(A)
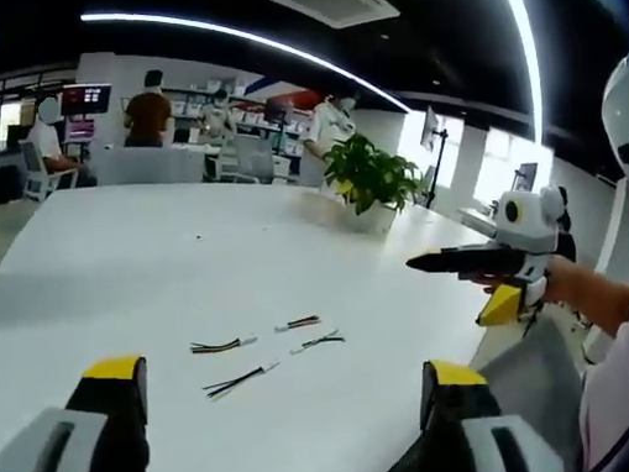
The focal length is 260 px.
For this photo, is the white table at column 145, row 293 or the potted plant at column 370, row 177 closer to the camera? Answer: The white table.
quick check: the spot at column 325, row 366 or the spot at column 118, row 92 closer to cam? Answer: The spot at column 325, row 366.
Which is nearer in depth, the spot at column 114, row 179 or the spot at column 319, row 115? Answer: The spot at column 114, row 179.
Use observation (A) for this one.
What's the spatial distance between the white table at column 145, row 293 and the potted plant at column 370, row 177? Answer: 72.0 cm.
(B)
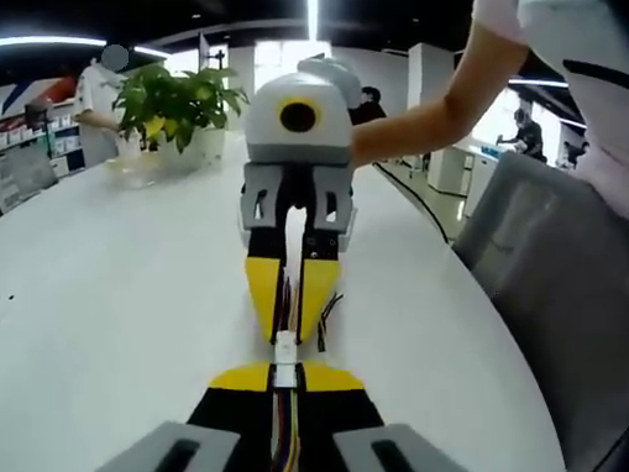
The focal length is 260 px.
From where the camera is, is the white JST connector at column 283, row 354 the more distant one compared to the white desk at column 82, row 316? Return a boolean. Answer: False
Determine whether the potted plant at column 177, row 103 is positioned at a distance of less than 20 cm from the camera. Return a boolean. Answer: False
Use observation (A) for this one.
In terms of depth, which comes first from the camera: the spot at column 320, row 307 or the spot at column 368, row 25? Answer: The spot at column 320, row 307.
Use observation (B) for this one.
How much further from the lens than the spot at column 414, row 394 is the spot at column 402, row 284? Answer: 11.6 cm.
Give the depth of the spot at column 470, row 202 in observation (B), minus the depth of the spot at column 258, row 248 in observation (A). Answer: 215.1 cm.
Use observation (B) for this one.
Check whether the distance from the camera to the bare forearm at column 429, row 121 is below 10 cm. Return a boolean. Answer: False
